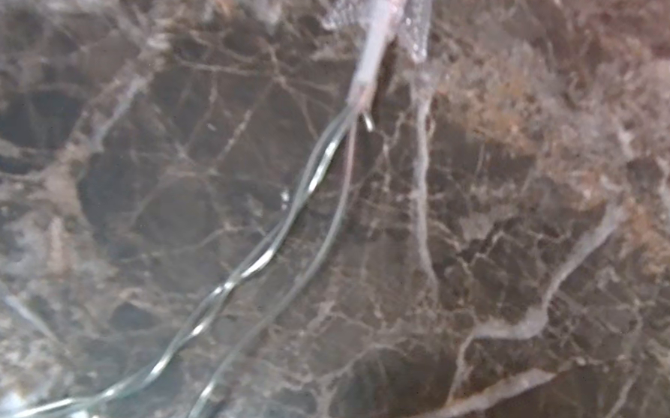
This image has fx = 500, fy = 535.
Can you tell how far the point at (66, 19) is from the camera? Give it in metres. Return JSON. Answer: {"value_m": 0.113}
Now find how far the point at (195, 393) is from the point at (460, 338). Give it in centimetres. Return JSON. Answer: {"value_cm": 5.1}
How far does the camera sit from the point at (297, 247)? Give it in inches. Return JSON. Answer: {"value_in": 4.0}
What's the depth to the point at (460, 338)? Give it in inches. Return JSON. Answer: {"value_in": 3.7}
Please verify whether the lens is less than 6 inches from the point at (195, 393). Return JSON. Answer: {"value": true}
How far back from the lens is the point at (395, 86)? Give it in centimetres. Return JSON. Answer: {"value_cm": 10.2}
